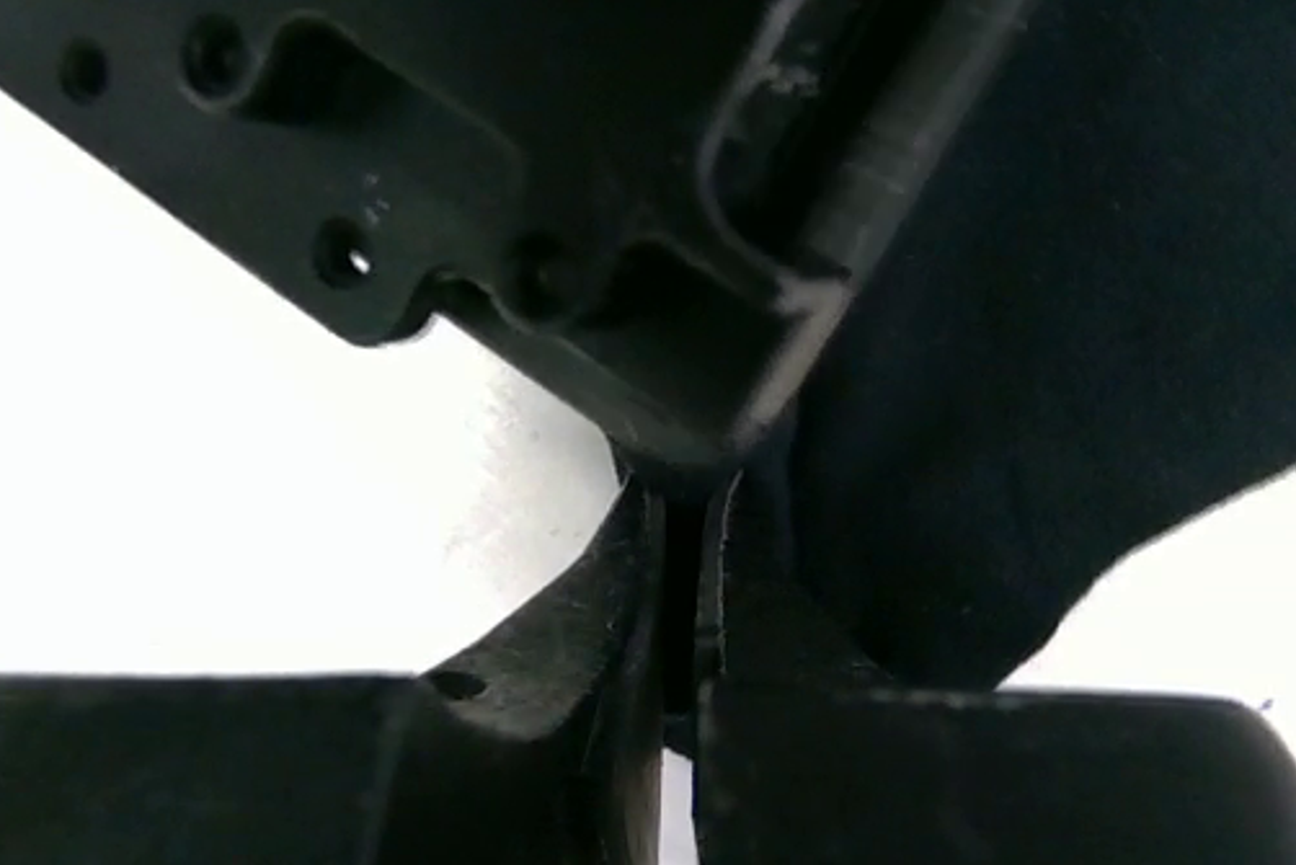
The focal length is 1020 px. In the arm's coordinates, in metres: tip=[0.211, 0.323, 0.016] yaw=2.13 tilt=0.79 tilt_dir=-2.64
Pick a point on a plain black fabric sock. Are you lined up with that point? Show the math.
Plain black fabric sock: at (1227, 225)
Where the gripper would land, going straight down: (691, 487)
Error right in the image ~ 0.083 m
Error up in the image ~ 0.041 m
Image right, in the arm's axes = (cos(yaw), sin(yaw)) = (cos(2.13), sin(2.13)) = (-0.531, 0.848)
Image up, in the arm's axes = (-sin(yaw), cos(yaw)) = (-0.848, -0.531)
Move = error right * image right + error up * image up = 0.083 * (-0.531, 0.848) + 0.041 * (-0.848, -0.531) = (-0.079, 0.049) m
Target = tip + move = (0.211, 0.323) + (-0.079, 0.049) = (0.132, 0.372) m
Length of the move = sqrt((-0.079)**2 + 0.049**2) = 0.093 m
Lined up (within 0.02 m)? 0.093 >= 0.02, so no
